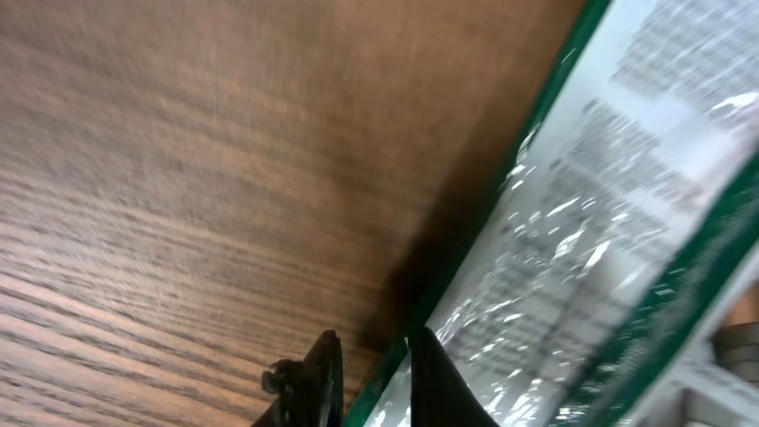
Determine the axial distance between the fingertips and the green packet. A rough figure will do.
About 2 cm.
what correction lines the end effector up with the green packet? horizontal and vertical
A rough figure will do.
It needs 6 cm to the right and 2 cm up.
